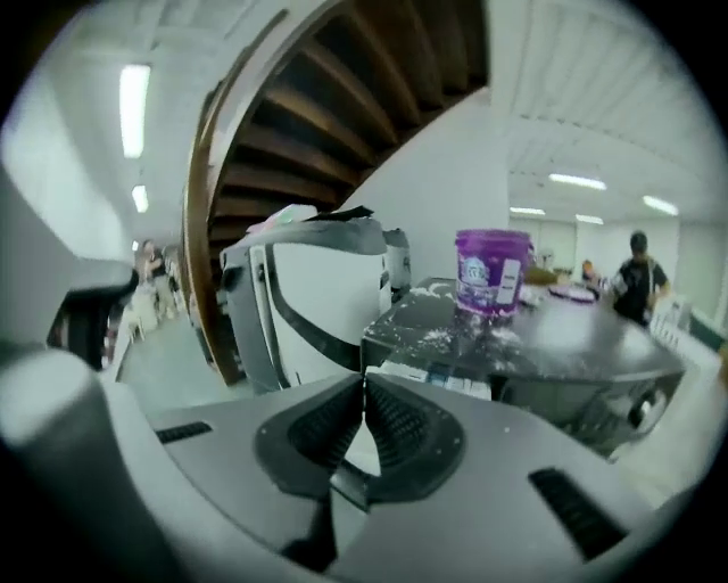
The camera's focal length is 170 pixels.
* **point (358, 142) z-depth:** 45.2 in
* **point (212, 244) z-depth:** 47.0 in
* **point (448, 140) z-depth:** 43.9 in
